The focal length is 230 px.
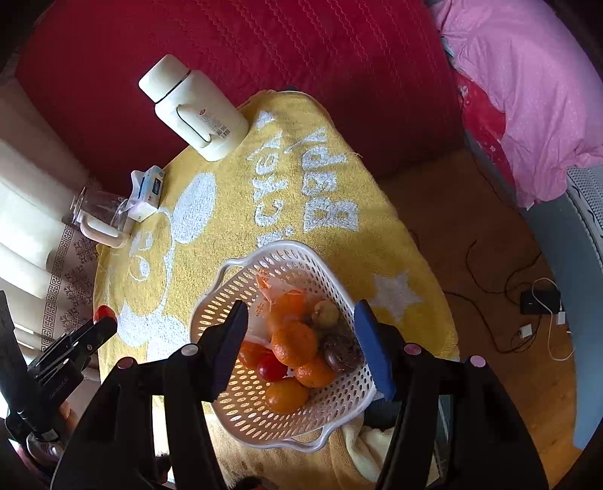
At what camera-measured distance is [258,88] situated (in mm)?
728

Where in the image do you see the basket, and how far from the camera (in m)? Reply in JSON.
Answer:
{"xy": [226, 268], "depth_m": 0.225}

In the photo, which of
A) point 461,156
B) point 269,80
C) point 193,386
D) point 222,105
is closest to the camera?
point 193,386

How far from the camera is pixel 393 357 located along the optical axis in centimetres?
7.2

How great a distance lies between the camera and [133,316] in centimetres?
40.0

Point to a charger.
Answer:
[535,302]

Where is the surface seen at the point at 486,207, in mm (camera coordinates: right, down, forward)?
(840, -177, 773)

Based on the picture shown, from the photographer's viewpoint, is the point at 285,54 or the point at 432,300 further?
the point at 285,54

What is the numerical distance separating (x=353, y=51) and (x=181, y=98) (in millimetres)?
701

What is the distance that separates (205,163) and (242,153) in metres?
0.118

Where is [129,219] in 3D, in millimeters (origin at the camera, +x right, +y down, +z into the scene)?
(-471, -79, 518)

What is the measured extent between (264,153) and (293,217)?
0.156m

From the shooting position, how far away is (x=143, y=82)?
26.1cm

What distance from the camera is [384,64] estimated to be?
645 mm

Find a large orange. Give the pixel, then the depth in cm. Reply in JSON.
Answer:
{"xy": [294, 343], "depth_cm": 16.8}

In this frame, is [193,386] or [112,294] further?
[112,294]

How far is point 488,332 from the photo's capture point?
1.995 feet

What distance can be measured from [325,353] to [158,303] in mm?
338

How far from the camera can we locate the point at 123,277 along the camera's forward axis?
46.5 centimetres

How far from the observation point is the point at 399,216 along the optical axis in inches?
37.58
